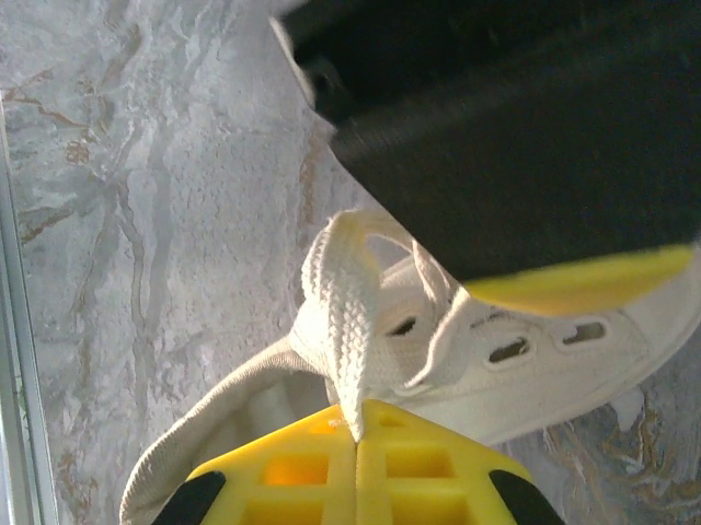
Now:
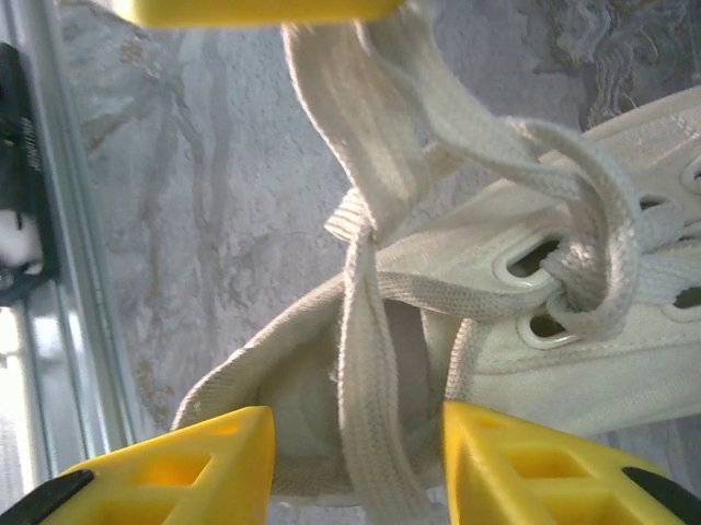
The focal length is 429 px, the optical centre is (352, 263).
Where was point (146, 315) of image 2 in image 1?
[73, 406]
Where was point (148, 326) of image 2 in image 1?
[75, 417]
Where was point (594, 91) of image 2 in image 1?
hidden
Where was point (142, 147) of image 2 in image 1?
[83, 242]
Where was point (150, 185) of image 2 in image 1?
[88, 279]
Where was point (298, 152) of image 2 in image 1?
[233, 260]
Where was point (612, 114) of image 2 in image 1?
hidden
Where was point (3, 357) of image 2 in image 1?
out of view
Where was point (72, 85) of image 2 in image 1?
[11, 175]
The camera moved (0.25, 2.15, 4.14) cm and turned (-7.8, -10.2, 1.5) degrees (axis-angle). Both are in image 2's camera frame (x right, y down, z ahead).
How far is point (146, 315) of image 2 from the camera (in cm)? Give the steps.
In image 1: (73, 406)
Lens distortion: small
With the camera's turn undone = (73, 406) rotated by (7.8, 10.2, -1.5) degrees = (181, 339)
Parallax in x = 181 - 146 = 35 px
Pixels from centre = 181 - 352 = -171 px
Depth = (focal length * move right - pixels from centre * move ahead) / parallax = (429 * 0.25 - (-171) * 4.14) / 35 = (107.25 - (-707.94)) / 35 = 815.19 / 35 = 23.3 cm
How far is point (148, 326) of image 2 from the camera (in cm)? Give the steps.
In image 1: (75, 417)
Lens distortion: small
With the camera's turn undone = (75, 417) rotated by (7.8, 10.2, -1.5) degrees = (183, 349)
Parallax in x = 183 - 148 = 35 px
Pixels from centre = 183 - 352 = -169 px
Depth = (focal length * move right - pixels from centre * move ahead) / parallax = (429 * 0.25 - (-169) * 4.14) / 35 = (107.25 - (-699.66)) / 35 = 806.91 / 35 = 23.1 cm
